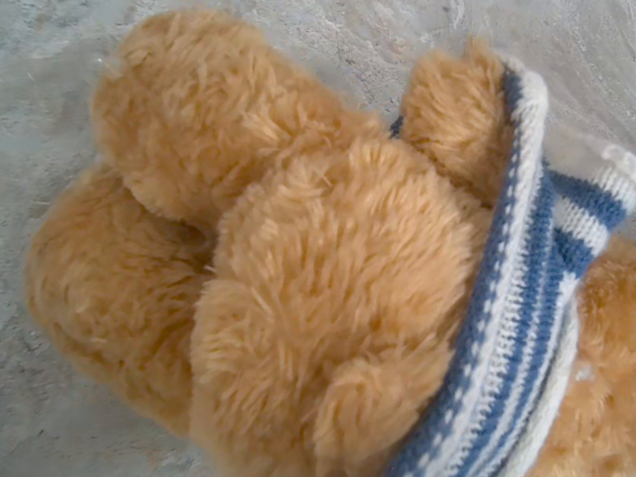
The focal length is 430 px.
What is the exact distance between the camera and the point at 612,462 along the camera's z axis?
13.2cm

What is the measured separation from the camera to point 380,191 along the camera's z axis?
4.14 inches

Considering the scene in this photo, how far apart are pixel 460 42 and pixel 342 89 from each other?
98 mm

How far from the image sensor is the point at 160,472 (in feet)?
0.633

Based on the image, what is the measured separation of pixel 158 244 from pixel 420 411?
0.102 metres

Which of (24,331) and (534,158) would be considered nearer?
(534,158)

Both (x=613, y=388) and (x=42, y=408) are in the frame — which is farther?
(x=42, y=408)

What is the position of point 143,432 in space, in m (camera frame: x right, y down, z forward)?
(-0.073, 0.079, 0.197)

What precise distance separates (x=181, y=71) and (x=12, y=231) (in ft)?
0.417

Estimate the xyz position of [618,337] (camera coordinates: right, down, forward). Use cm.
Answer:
(10.8, 3.3, 13.4)

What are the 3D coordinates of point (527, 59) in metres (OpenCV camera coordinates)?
(0.154, -0.123, 0.298)

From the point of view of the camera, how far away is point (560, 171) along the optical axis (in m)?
0.116

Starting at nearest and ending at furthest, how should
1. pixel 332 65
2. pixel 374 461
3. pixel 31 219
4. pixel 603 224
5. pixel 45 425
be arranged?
pixel 374 461 → pixel 603 224 → pixel 45 425 → pixel 31 219 → pixel 332 65

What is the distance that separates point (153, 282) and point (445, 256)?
95 mm

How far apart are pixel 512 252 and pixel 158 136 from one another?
10.5cm

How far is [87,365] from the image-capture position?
0.504ft

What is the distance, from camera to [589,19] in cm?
32.3

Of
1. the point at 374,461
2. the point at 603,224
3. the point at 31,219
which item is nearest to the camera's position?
the point at 374,461

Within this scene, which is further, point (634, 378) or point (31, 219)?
point (31, 219)

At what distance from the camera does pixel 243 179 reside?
12.8cm

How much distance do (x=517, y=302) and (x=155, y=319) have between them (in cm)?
11.0

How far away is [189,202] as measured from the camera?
0.139 metres

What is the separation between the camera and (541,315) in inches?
3.86
